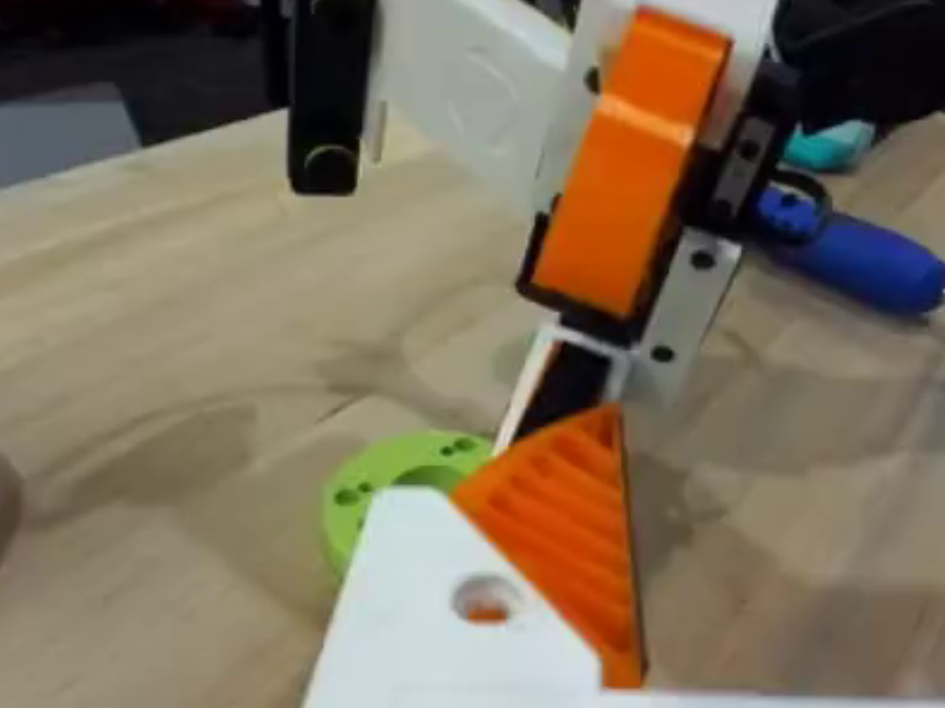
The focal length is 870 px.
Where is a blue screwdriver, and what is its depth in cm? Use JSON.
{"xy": [845, 250], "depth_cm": 53.6}
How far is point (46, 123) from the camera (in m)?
1.284
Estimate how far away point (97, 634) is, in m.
0.309
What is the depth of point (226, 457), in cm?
38.4
